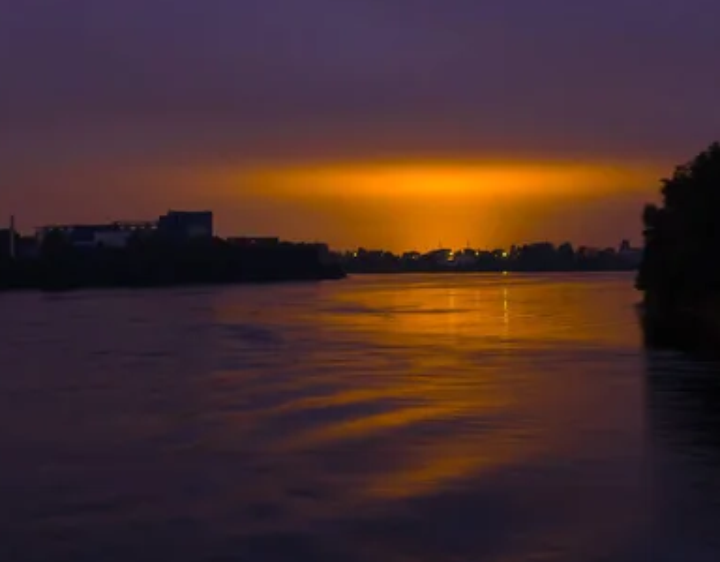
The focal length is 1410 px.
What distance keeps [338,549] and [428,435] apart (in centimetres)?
937

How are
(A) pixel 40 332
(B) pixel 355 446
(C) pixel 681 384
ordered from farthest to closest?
(A) pixel 40 332, (C) pixel 681 384, (B) pixel 355 446

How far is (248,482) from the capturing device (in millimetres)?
18710

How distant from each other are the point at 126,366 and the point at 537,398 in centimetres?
1418

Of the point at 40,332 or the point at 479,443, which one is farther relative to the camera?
the point at 40,332

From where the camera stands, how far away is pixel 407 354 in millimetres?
43506

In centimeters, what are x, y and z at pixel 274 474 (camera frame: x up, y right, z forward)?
(-267, -117, 1936)

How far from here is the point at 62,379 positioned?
35205 mm

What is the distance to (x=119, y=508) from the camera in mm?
16851

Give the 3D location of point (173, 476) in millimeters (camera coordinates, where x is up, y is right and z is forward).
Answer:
(-2690, -2559, 19332)

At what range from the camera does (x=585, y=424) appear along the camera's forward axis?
24911 millimetres

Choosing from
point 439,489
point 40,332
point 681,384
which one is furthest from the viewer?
point 40,332

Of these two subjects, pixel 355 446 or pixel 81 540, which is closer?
pixel 81 540

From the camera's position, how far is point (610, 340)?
5060 cm

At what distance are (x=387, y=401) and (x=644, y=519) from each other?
13.5 metres

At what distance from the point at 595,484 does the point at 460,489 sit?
182 cm

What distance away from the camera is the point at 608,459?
20493mm

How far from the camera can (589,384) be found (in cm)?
3258

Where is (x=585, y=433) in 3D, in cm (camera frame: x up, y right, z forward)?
(-257, 379, 2357)

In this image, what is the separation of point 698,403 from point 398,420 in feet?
22.2

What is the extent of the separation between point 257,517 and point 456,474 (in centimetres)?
397

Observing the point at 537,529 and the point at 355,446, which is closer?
the point at 537,529

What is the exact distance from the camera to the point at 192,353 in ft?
146
